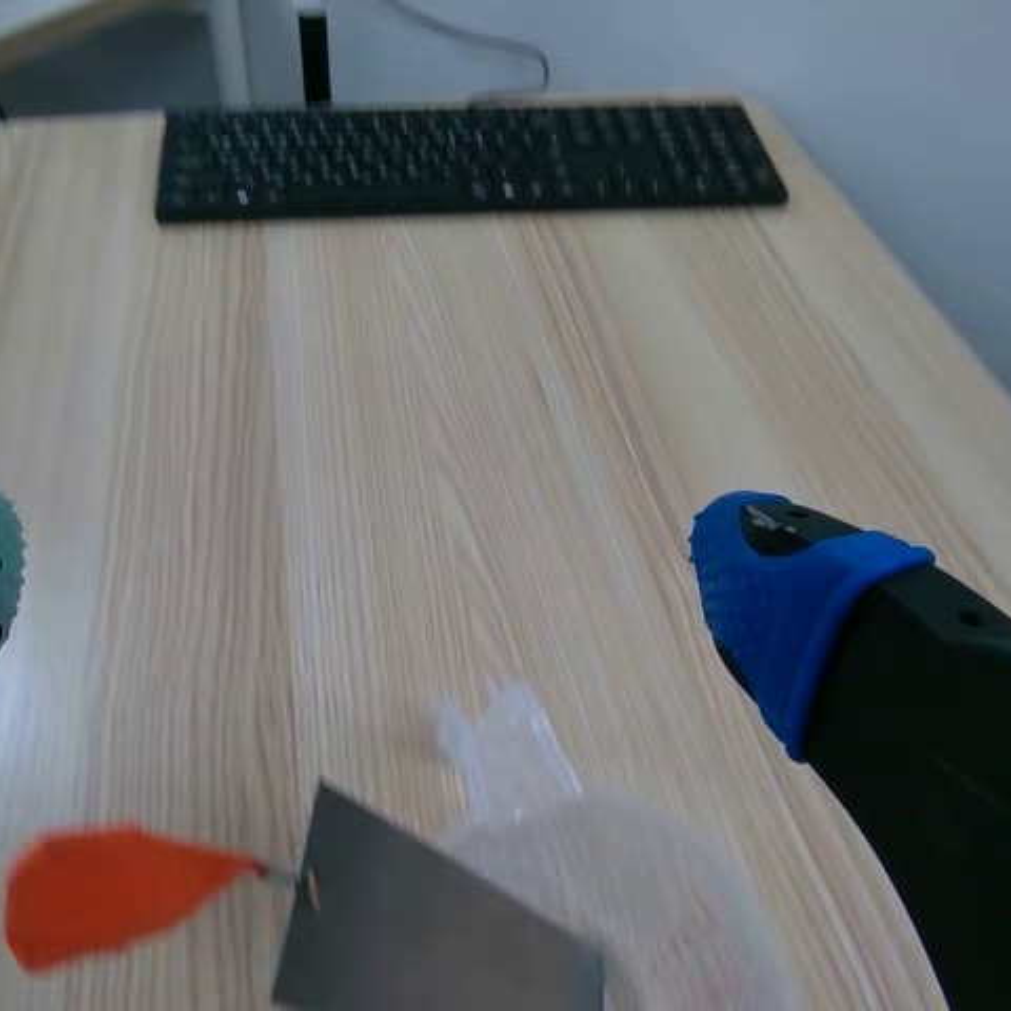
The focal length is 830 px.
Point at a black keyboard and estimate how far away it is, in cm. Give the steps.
Location: (464, 159)
Edges: (161, 165), (763, 149)
Size in the image = √((763 − 161)² + (165 − 149)²) = 602 px
Actual size ≈ 41.7 cm
Distance = focal length × actual size ÷ size in the image = 830 × 41.7 ÷ 602 = 57.5 cm
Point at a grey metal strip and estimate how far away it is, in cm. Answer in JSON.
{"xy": [432, 936], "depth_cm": 27.2}
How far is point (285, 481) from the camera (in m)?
0.393
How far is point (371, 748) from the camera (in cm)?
31.3
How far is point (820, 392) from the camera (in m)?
0.444
